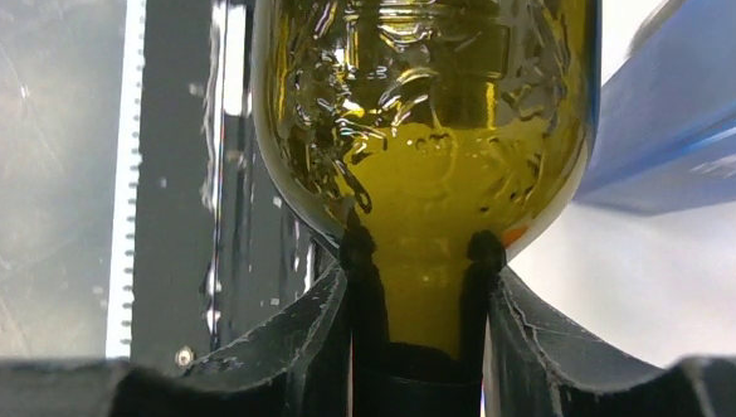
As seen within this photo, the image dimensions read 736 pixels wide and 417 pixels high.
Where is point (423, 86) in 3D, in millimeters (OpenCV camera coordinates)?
(9, -20, 89)

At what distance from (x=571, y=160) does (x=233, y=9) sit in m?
0.319

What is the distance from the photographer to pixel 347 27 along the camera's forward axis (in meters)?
0.092

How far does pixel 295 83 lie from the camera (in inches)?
3.87

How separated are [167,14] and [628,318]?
35.2 centimetres

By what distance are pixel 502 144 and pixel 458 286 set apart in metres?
0.029

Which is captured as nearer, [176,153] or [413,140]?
[413,140]

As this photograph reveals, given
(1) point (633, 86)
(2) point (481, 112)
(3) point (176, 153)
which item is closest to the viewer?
(2) point (481, 112)

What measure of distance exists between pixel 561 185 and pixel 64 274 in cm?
35.2

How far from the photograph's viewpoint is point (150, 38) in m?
0.369

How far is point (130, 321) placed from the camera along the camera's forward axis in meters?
0.356

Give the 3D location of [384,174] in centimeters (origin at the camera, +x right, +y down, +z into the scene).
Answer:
(0.3, -0.6, 9.5)

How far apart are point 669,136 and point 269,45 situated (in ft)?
0.453

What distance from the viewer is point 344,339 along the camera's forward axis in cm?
10.6

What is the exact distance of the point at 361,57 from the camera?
91 millimetres

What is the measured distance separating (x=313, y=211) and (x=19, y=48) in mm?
366

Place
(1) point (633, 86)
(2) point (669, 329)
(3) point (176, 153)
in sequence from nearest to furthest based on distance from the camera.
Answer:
(1) point (633, 86) < (2) point (669, 329) < (3) point (176, 153)

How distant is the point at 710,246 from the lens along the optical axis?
1.028ft

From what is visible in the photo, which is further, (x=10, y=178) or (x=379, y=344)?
(x=10, y=178)

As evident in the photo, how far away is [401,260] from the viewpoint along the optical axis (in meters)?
0.101

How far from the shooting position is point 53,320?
1.191 feet

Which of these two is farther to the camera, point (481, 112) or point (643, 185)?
point (643, 185)

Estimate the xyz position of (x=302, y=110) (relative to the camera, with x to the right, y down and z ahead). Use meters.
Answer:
(-0.011, -0.017, 0.098)
